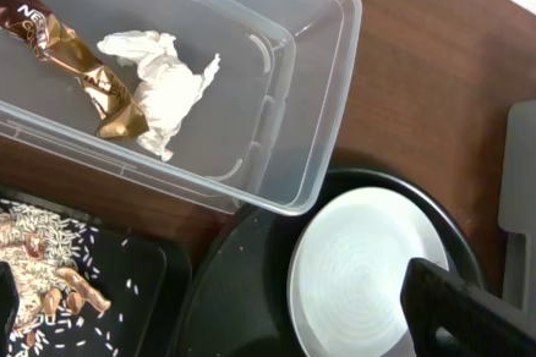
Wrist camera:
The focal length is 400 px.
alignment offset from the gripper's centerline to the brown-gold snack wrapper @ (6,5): 0.14 metres to the left and 0.04 metres up
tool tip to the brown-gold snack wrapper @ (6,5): 0.26 metres
